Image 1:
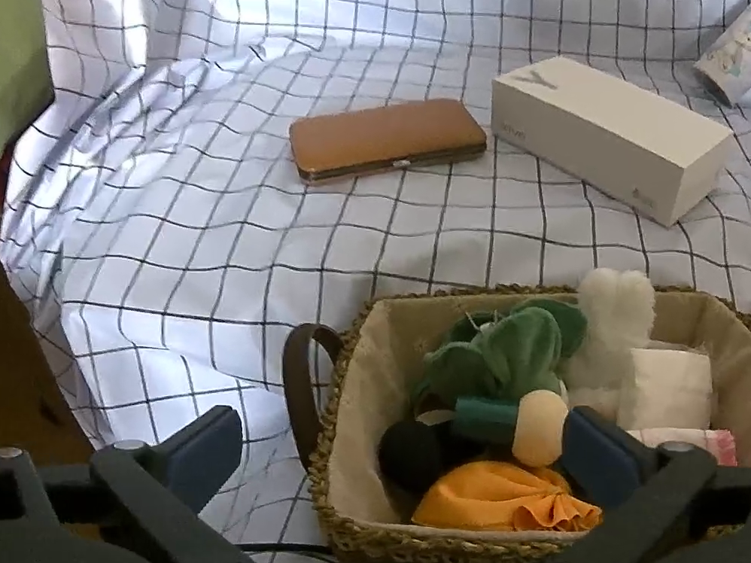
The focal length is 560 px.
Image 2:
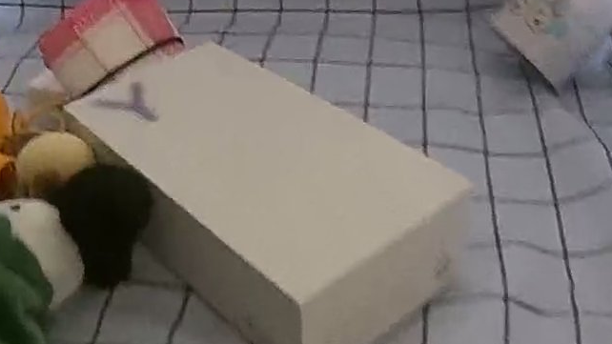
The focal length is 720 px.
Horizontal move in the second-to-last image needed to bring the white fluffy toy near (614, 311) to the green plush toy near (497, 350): left.
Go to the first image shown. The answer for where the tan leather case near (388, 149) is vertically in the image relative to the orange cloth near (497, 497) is up.
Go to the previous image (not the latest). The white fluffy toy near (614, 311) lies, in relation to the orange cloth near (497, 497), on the right side of it in the image.
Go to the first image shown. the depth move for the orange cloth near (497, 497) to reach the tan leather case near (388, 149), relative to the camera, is farther
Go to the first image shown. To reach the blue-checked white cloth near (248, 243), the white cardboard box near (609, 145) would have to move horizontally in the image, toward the left.
